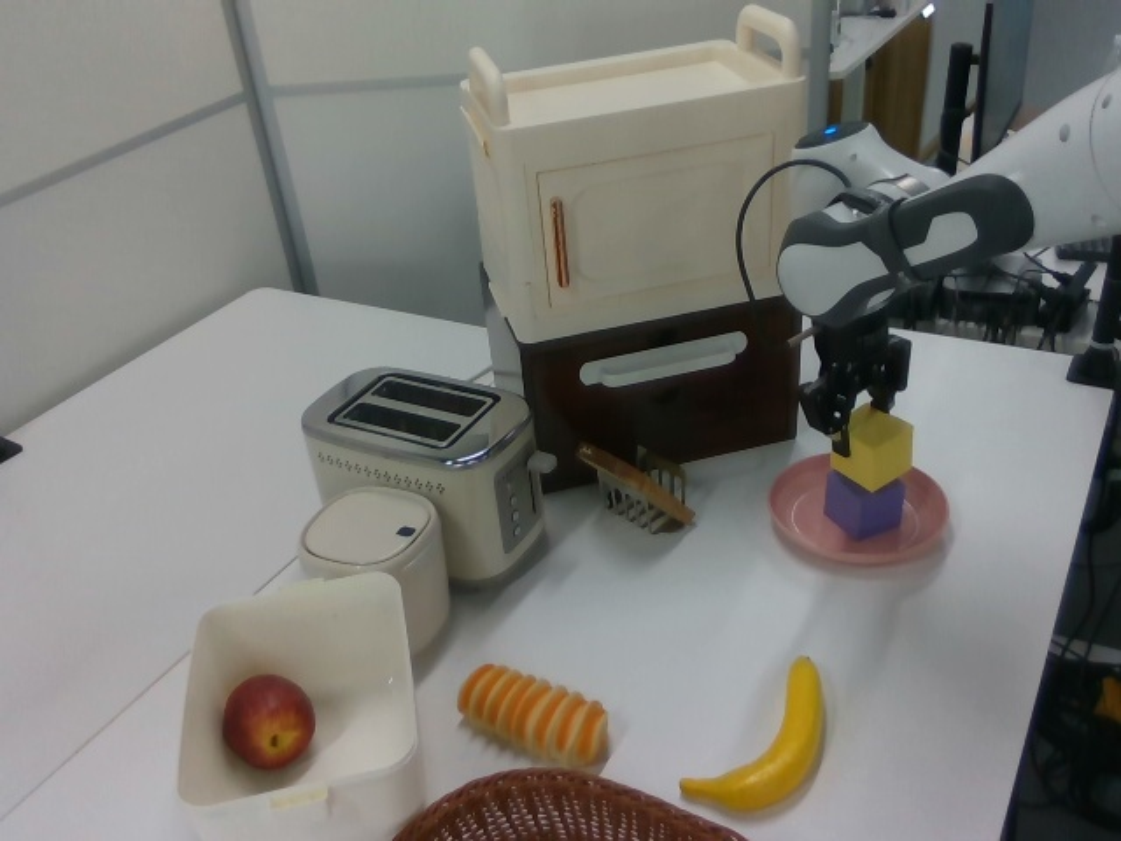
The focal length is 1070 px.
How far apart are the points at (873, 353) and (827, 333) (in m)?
0.050
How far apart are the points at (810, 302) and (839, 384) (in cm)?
21.5
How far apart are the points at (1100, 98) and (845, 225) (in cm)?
22.1
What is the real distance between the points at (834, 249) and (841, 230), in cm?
1.6
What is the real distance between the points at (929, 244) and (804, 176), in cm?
21.5
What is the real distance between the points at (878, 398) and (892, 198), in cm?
30.8
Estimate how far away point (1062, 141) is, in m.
0.725
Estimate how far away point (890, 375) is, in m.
1.179
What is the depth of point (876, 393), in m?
1.171
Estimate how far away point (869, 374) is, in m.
1.133
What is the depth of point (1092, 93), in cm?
71.7
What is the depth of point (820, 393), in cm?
110.4
